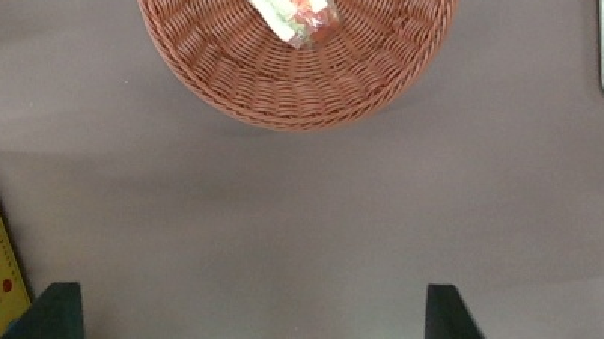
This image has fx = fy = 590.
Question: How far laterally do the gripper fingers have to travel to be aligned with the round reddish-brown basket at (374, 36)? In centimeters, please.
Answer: 8.6 centimetres to the right

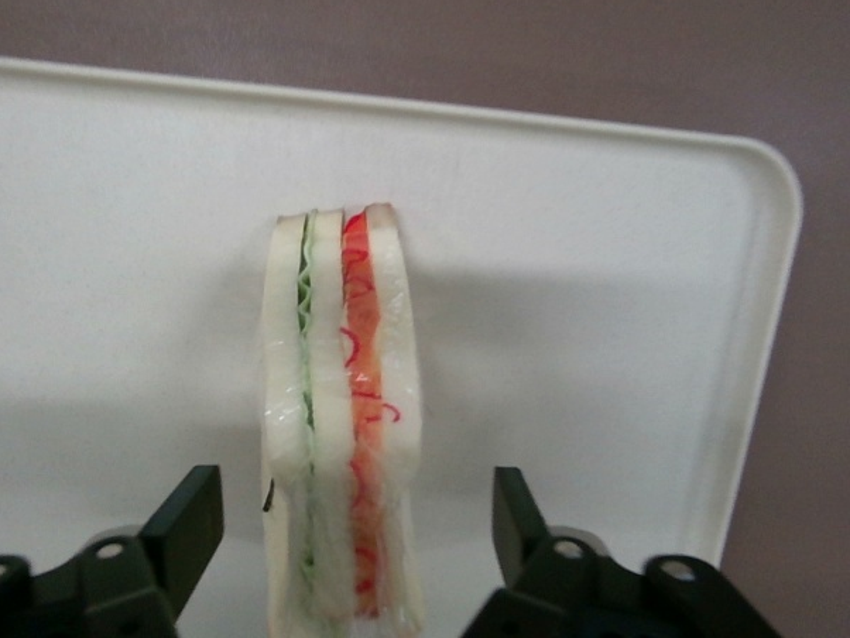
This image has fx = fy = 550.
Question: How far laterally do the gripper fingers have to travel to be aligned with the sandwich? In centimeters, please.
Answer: 0.5 centimetres to the left

